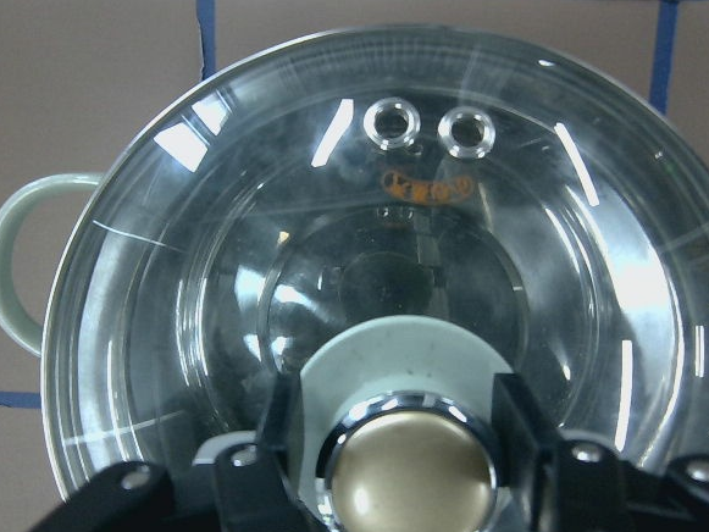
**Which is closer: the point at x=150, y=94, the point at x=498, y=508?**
The point at x=498, y=508

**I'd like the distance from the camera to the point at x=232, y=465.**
0.105 m

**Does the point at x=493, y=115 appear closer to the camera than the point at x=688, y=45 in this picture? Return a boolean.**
True

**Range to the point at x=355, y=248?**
0.200 m

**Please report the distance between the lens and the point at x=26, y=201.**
0.194 m

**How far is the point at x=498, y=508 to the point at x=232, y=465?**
0.063 m

